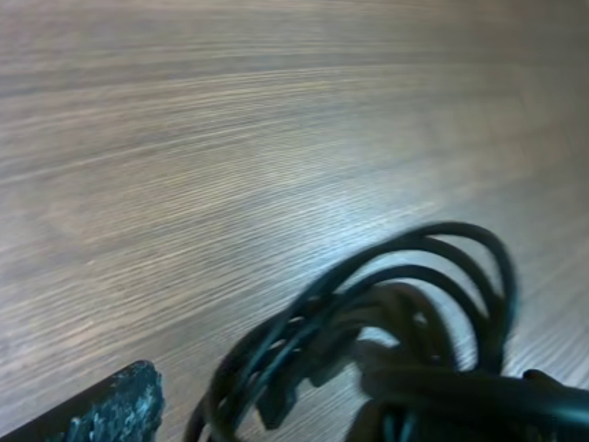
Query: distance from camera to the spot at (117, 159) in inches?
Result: ~11.1 inches
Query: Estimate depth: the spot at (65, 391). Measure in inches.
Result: ~9.4 inches
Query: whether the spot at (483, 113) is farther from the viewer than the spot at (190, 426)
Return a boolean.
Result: true
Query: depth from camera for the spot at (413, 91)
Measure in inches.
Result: ~17.3 inches
